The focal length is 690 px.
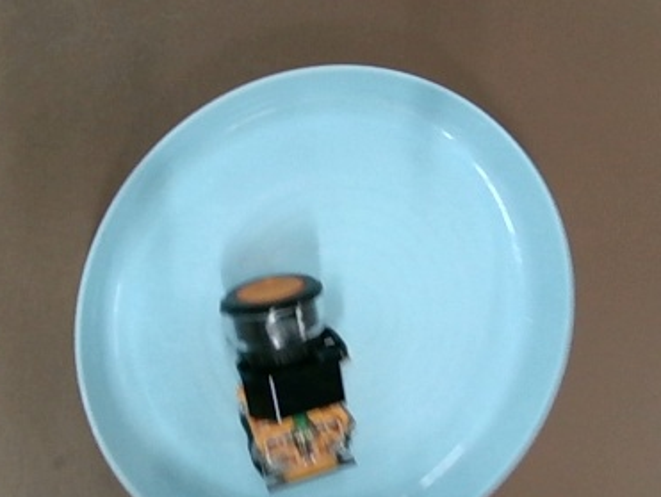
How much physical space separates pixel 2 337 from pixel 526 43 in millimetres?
220

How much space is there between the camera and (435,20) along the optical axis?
26.0 cm

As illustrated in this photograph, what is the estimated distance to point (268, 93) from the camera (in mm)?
233

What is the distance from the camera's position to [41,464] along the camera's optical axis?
9.63 inches

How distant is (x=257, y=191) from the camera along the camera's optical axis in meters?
0.247

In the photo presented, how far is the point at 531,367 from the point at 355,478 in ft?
0.282

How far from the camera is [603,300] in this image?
30.0cm

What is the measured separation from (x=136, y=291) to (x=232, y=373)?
0.046 metres

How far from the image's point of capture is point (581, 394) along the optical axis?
30.3 centimetres

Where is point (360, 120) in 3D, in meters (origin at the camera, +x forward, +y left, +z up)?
(0.249, -0.011, 0.046)

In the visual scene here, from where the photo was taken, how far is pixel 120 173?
0.781 feet

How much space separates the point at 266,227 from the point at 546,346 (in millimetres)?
126

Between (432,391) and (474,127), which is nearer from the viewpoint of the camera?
(474,127)

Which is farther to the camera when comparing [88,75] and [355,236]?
[355,236]

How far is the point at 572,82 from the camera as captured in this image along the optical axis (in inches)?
11.03

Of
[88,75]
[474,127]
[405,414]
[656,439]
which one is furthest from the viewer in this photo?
[656,439]

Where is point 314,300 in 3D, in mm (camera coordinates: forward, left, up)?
(235, 5, -18)

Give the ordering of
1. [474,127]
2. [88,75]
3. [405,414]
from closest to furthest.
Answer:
[88,75] < [474,127] < [405,414]

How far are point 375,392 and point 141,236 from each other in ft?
0.354

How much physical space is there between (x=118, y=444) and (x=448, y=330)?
0.428 ft

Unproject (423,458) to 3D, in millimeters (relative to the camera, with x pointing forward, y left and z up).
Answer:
(283, -39, -87)

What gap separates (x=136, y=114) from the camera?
0.777 ft
